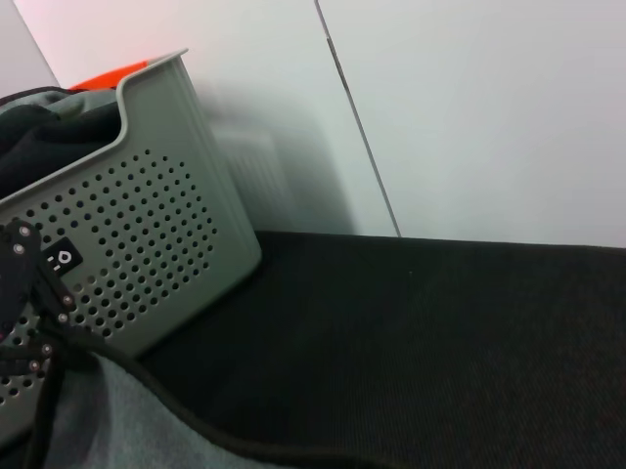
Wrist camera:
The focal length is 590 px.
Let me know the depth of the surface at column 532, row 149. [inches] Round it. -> Roughly 17 in
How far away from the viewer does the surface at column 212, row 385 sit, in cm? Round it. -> Roughly 40 cm
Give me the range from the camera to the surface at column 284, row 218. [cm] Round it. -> Roughly 64 cm
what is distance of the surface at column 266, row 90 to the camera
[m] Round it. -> Roughly 0.55 m
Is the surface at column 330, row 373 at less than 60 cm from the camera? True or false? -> True
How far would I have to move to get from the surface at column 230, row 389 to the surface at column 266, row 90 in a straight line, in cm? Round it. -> Roughly 29 cm
